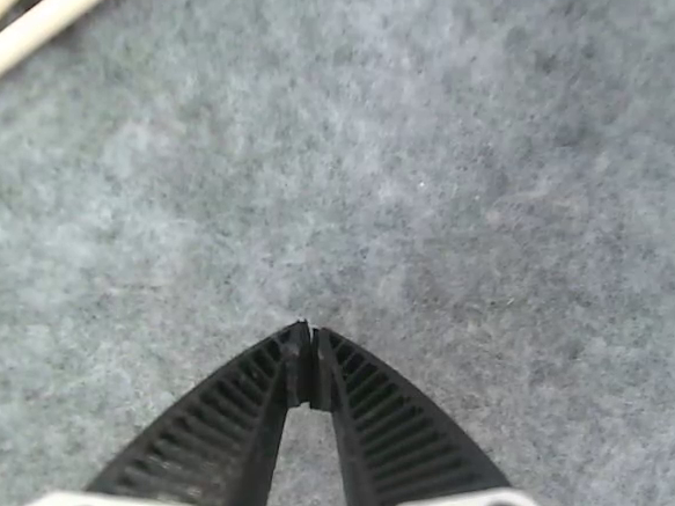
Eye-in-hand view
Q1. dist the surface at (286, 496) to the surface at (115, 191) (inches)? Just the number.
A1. 3.5

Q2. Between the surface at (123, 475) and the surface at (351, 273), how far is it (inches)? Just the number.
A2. 2.7

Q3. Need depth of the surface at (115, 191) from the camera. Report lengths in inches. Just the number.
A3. 4.8

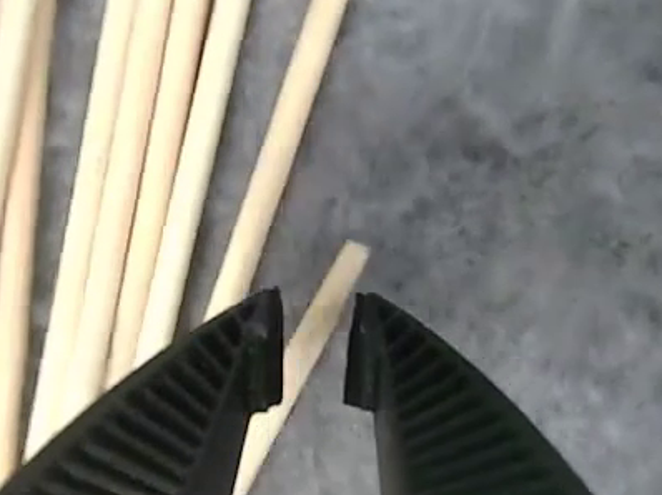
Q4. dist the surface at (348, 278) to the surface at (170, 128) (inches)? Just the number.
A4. 1.6

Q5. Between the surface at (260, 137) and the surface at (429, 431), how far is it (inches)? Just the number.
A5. 2.4

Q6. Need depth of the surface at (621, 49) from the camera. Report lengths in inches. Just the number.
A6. 4.8

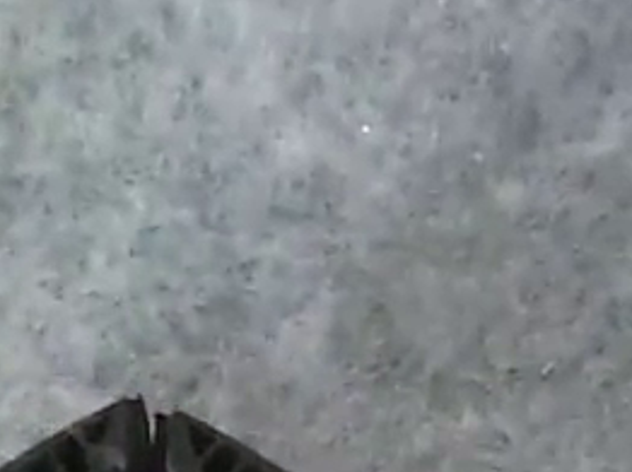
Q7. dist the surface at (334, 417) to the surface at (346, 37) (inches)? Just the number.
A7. 1.9

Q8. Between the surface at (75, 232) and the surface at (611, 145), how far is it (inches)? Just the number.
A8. 2.7

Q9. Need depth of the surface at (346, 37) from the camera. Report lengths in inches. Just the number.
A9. 5.3

